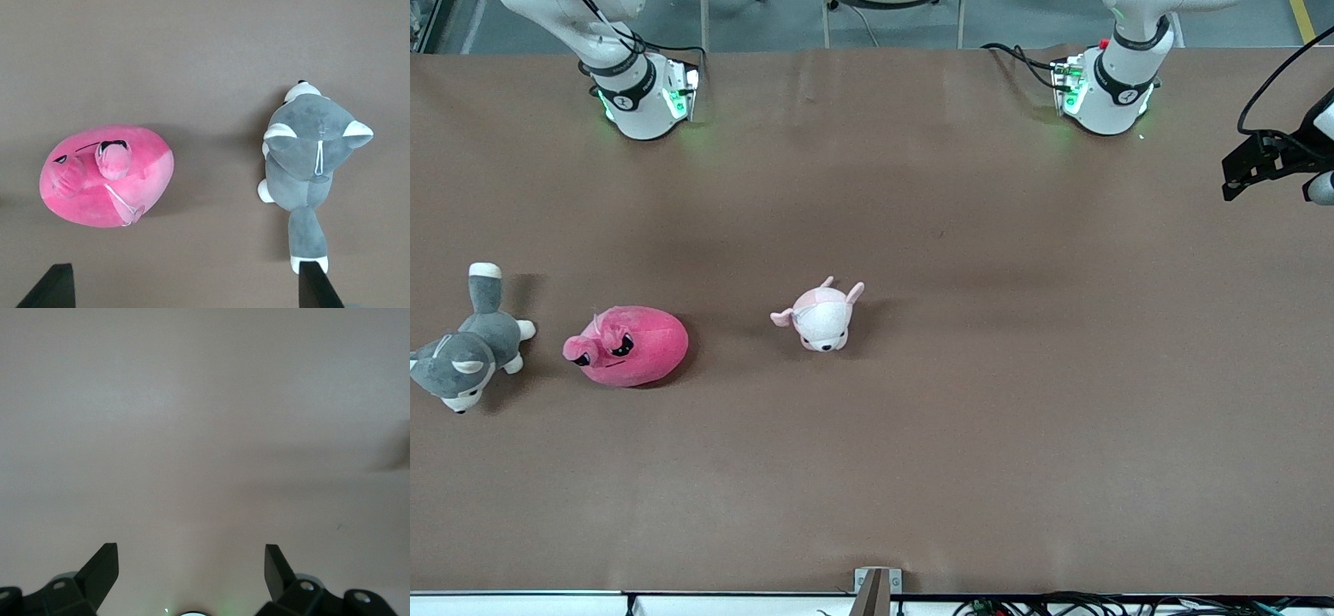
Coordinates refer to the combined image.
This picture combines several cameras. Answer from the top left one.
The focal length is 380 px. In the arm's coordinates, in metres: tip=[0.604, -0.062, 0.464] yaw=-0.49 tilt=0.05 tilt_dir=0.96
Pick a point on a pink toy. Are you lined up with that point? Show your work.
Pink toy: at (107, 176)
Spot straight below the gripper: (201, 148)
Offset right in the image ~ -0.107 m
Offset up in the image ~ -0.010 m
Image right, in the arm's axes = (cos(yaw), sin(yaw)) = (cos(-0.49), sin(-0.49)) = (0.882, -0.471)
Image up, in the arm's axes = (-sin(yaw), cos(yaw)) = (0.471, 0.882)
Move = offset right * image right + offset up * image up = -0.107 * (0.882, -0.471) + (-0.010) * (0.471, 0.882) = (-0.099, 0.042) m
New position = tip + move = (0.604, -0.062) + (-0.099, 0.042) = (0.505, -0.020) m
Distance to move = sqrt((-0.099)**2 + 0.042**2) = 0.108 m
Lined up (within 0.02 m)? 0.108 >= 0.02, so no
